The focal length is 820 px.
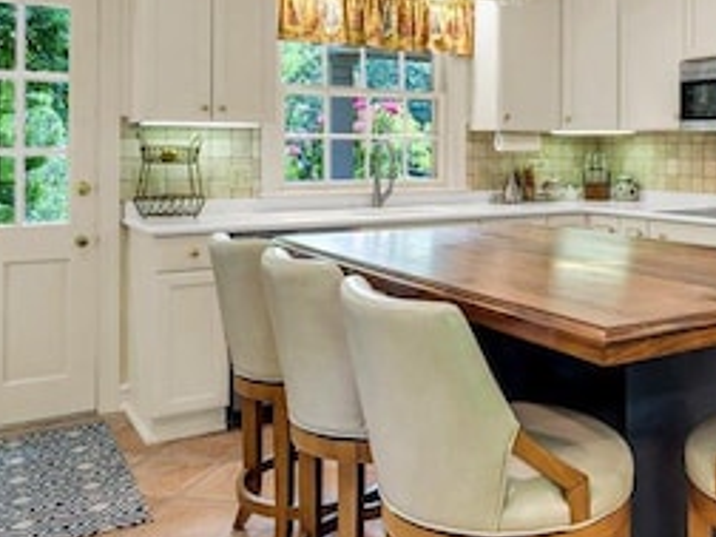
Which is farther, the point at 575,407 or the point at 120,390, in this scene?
the point at 120,390

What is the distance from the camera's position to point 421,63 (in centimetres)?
491

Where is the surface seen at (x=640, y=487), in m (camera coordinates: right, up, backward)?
(0.68, -0.52, -1.94)

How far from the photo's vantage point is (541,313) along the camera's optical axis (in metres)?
1.55

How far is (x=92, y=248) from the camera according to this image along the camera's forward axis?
4.23 metres

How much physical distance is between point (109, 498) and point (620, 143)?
368 centimetres

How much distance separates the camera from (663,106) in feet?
14.5

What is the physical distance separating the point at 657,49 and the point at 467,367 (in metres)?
3.62

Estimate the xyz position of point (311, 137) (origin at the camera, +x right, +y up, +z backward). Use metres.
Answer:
(-0.23, 0.74, -4.68)

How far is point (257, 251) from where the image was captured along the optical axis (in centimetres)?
248

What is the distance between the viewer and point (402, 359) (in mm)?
1544

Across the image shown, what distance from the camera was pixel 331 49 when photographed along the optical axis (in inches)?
183

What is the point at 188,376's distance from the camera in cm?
391

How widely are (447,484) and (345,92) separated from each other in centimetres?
345

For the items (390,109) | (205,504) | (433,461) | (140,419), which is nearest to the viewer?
(433,461)

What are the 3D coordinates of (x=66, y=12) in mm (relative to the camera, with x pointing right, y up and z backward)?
(-1319, 1215, -4072)

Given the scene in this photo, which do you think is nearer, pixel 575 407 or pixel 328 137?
pixel 575 407

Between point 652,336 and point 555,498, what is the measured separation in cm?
38

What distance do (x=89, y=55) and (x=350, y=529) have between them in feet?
9.49

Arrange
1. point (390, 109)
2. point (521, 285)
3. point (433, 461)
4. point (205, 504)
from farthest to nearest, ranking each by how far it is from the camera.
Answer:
point (390, 109) > point (205, 504) > point (521, 285) > point (433, 461)

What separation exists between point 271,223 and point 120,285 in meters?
0.81

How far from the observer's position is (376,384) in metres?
1.63
